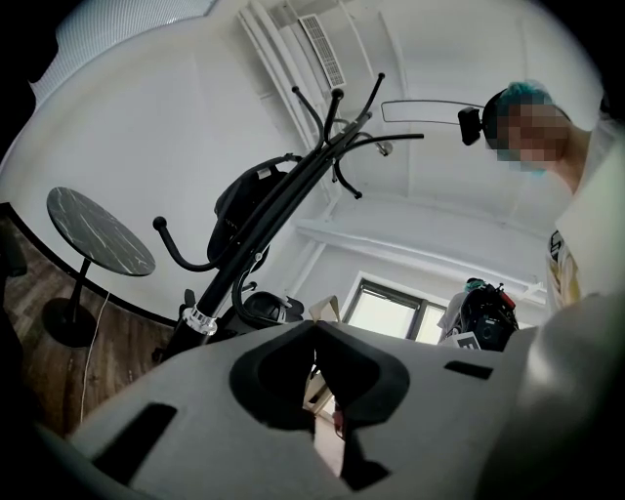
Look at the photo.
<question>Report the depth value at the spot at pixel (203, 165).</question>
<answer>approx. 1.094 meters</answer>
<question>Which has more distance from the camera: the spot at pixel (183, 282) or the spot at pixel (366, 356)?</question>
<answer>the spot at pixel (183, 282)</answer>
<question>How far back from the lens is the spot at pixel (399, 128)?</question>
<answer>approx. 1.415 meters</answer>
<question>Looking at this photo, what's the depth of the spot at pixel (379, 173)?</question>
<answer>approx. 2.159 meters</answer>
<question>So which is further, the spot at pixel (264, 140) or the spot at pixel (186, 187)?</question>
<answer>the spot at pixel (264, 140)</answer>
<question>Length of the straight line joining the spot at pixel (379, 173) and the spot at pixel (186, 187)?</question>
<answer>approx. 2.603 meters</answer>
